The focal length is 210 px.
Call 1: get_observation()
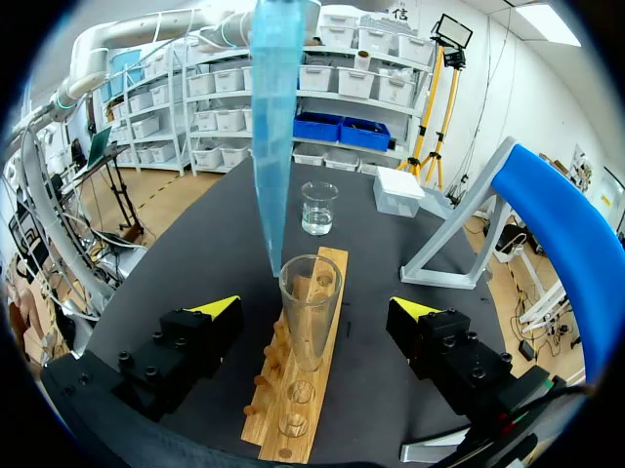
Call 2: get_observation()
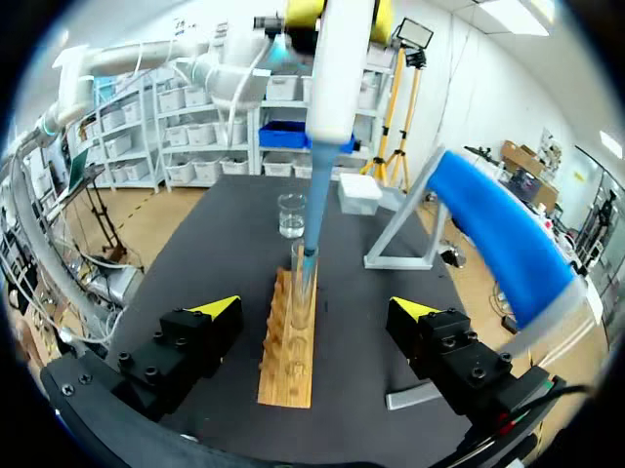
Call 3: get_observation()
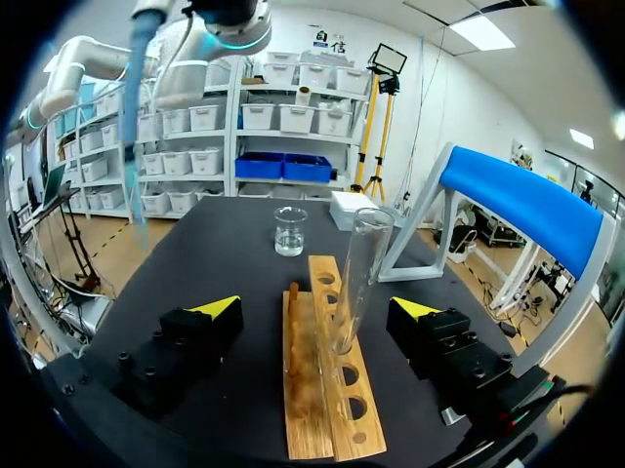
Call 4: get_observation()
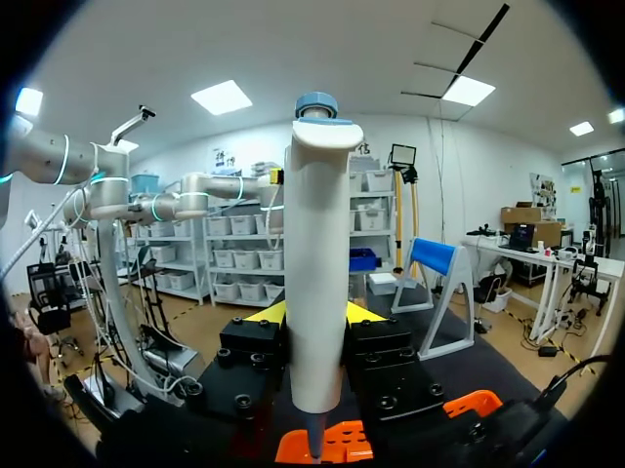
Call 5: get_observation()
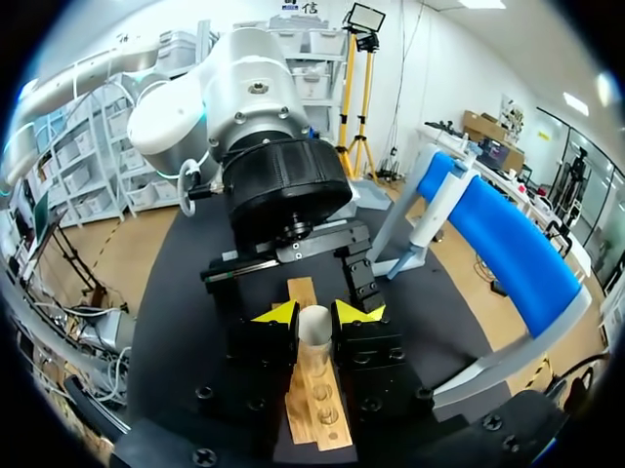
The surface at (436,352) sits 26.6 cm from the camera.
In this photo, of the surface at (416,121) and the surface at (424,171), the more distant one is the surface at (416,121).
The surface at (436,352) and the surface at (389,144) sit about 256.7 cm from each other.
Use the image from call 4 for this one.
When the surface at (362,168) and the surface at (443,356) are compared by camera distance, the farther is the surface at (362,168).
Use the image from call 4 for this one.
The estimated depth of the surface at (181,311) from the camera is 211.0 cm.
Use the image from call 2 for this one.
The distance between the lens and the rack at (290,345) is 20.4 cm.
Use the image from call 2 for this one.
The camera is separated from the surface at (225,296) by 33.2 cm.
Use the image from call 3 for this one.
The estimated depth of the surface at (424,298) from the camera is 32.5 cm.
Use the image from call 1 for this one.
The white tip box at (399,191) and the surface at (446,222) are 19.4 cm apart.
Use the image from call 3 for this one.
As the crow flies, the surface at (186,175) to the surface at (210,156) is 34.4 cm.
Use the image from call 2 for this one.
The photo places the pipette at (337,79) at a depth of 8.0 cm.
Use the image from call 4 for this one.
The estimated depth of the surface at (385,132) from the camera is 260.4 cm.
